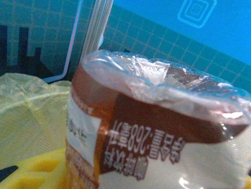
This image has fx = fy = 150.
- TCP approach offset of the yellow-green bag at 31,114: 7.2 cm.
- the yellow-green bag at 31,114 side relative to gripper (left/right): Left.
